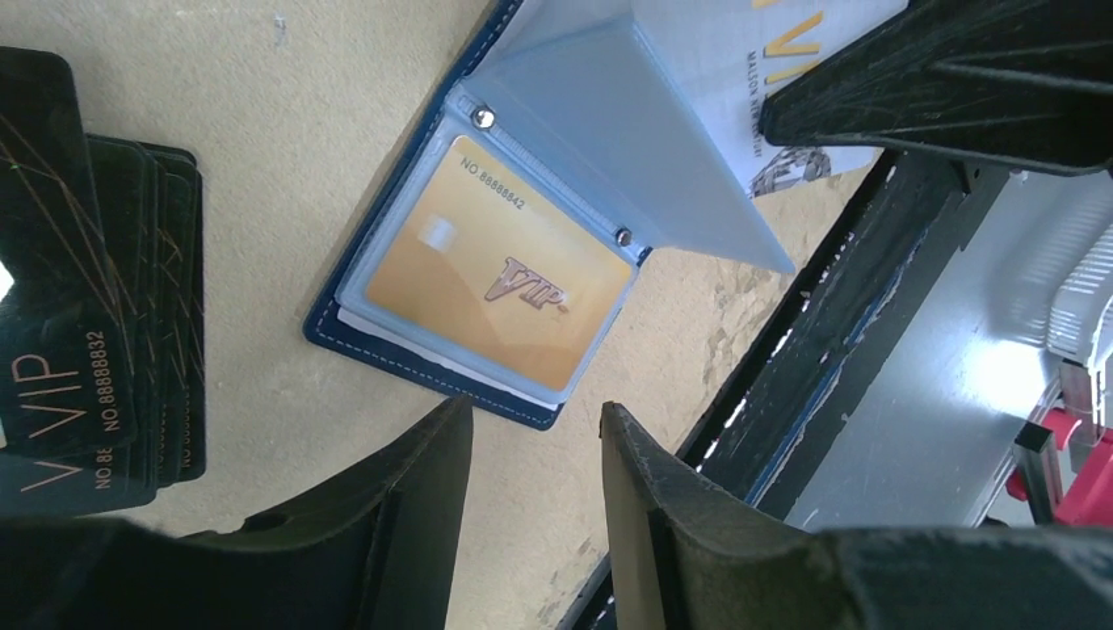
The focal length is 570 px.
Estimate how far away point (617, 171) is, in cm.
16.5
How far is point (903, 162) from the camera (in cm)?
31.5
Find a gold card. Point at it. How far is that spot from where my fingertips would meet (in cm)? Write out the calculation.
Where the fingertips would meet: pixel (534, 413), depth ≈ 14.8 cm
Gold card: pixel (496, 274), depth ≈ 17.8 cm
Ahead = object depth - fingertip depth = 17.8 - 14.8 = 3.0 cm
Right of the fingertips ≈ -1.4 cm
Down from the fingertips ≈ -3.8 cm
Straight-line distance = √(ahead² + right² + down²) = √(3.0² + (-1.4)² + (-3.8)²) = 5.0 cm
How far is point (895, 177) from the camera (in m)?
0.314
